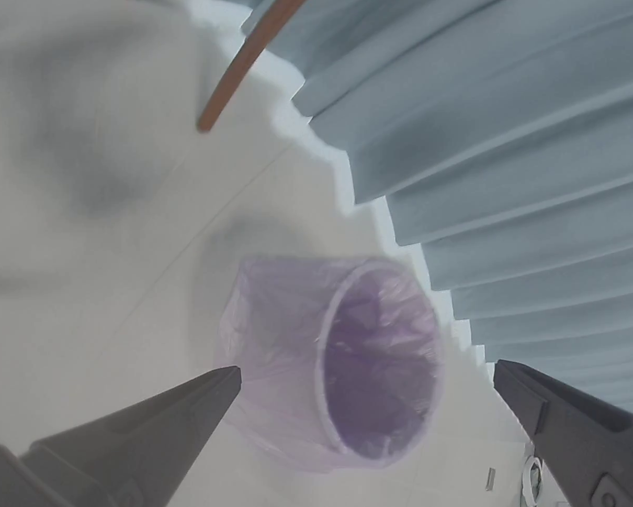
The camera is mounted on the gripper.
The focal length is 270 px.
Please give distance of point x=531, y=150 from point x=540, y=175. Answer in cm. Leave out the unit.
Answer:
5.6
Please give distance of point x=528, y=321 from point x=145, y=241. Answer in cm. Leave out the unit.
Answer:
106.2
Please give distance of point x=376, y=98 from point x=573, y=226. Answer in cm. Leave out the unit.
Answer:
55.0
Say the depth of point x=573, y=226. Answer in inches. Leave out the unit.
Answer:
18.1
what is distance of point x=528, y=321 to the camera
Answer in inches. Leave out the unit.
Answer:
29.1
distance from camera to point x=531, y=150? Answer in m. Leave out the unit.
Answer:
0.420
